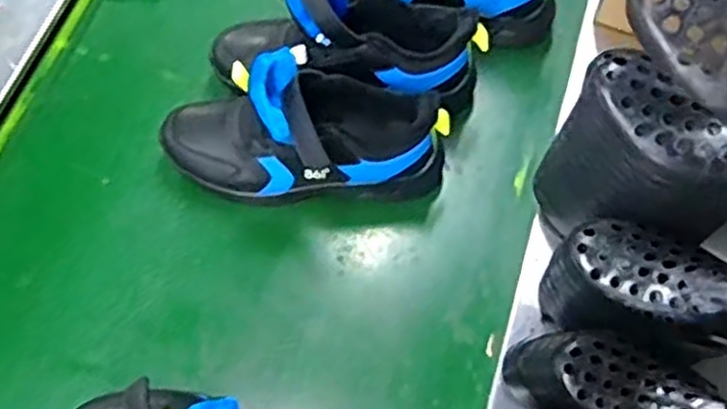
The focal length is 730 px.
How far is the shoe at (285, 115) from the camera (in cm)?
71.4
